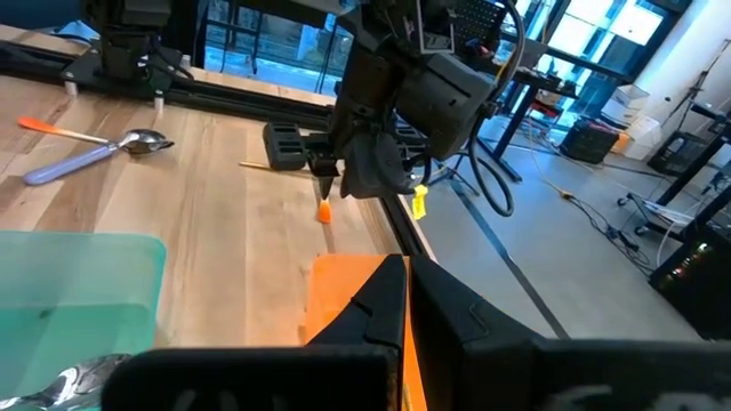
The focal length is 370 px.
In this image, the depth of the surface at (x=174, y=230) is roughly 374 millimeters.
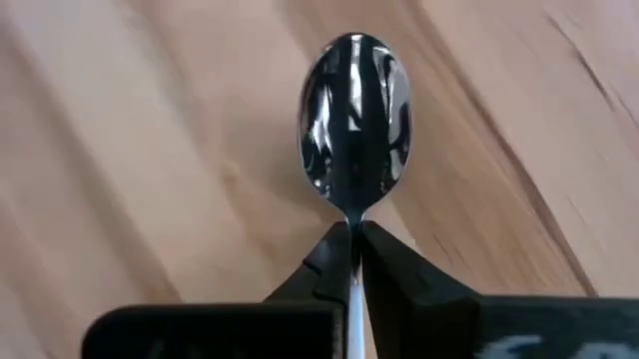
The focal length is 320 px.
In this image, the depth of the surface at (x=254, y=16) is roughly 110 millimeters.
